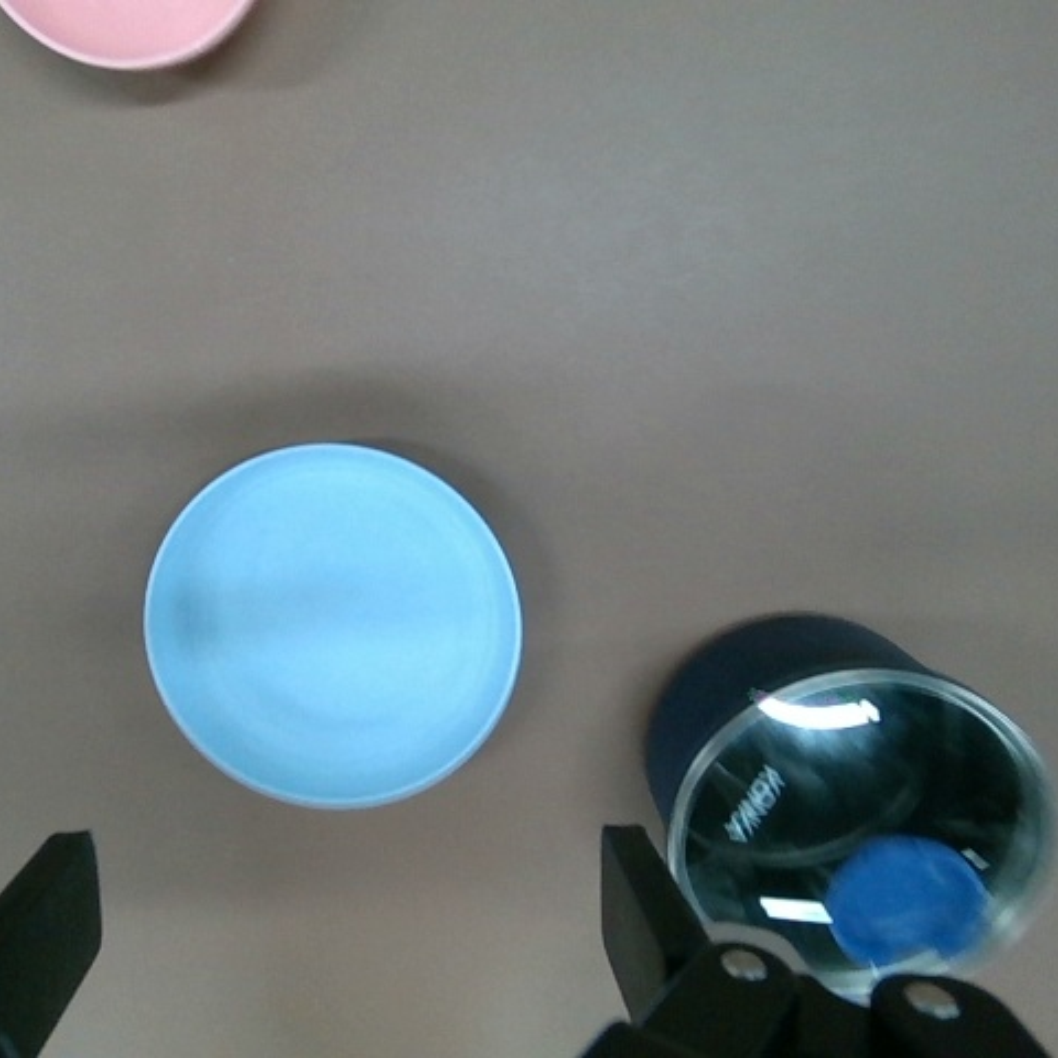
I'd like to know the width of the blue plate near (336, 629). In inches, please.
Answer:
7.9 in.
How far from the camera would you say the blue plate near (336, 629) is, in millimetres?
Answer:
478 mm.
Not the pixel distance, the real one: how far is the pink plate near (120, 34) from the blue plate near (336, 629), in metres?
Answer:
0.316 m.
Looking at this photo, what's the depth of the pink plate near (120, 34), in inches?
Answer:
15.8 in.
